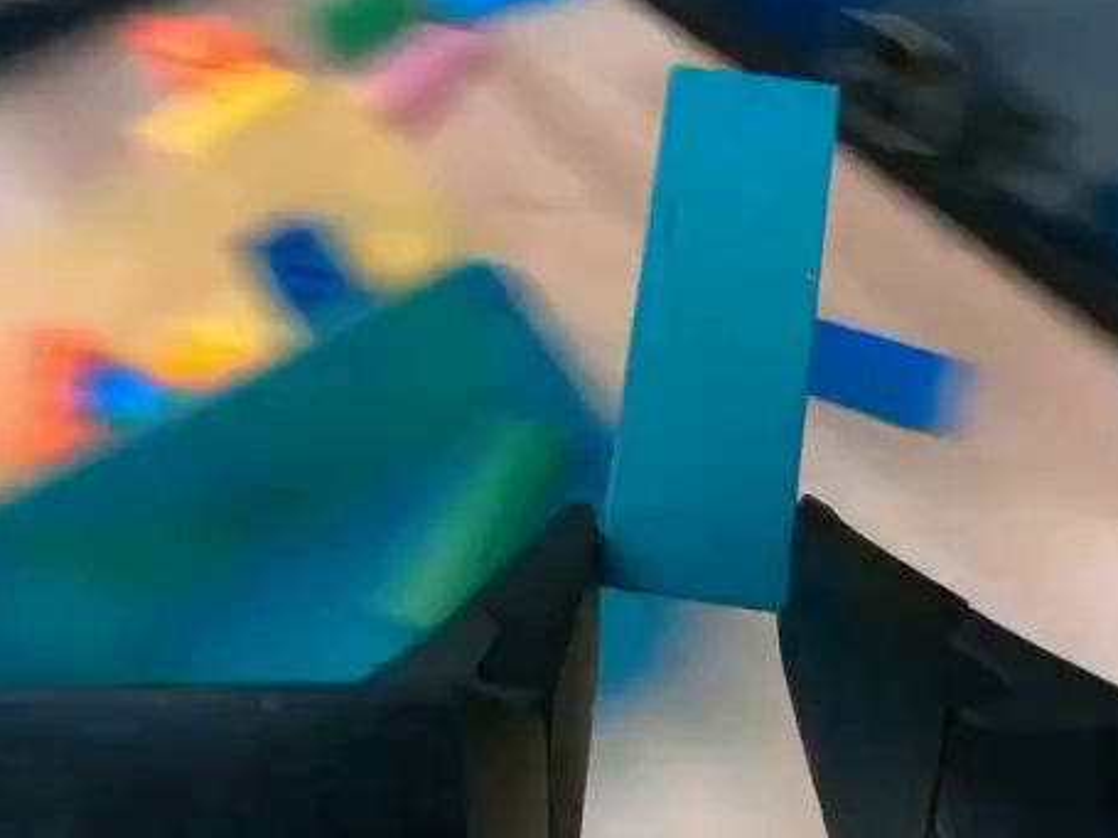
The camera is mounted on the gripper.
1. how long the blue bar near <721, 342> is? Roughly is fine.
3 inches
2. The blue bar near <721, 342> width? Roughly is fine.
1 inch
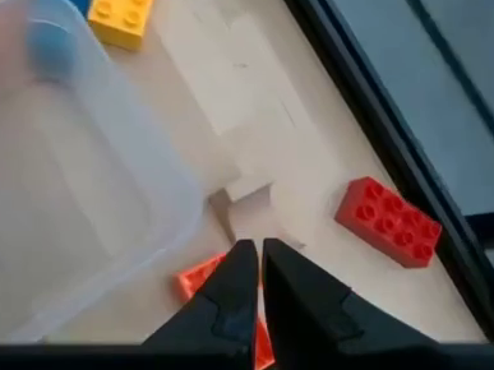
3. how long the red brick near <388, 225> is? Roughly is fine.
3 inches
